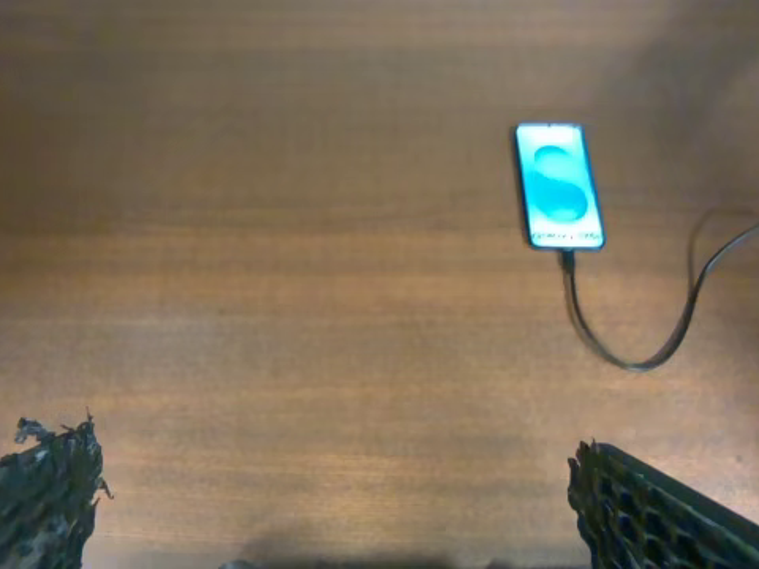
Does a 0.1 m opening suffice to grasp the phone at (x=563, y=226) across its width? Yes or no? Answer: yes
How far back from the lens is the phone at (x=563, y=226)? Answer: 527 mm, roughly.
